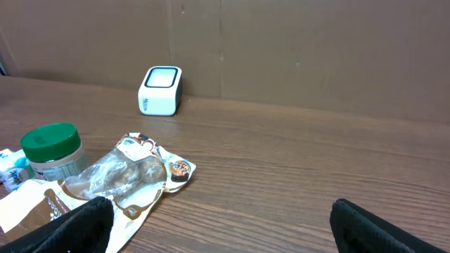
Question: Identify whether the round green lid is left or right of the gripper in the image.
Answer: Left.

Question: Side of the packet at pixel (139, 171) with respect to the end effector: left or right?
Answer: Left.

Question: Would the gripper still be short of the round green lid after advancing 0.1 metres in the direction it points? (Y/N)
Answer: Y.

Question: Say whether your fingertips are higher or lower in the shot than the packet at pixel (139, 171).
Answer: Lower.

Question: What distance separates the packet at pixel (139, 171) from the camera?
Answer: 0.328 metres.

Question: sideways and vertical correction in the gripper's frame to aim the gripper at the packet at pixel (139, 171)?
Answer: 0.121 metres left, then 0.126 metres down.

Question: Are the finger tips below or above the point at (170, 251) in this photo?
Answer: Above.

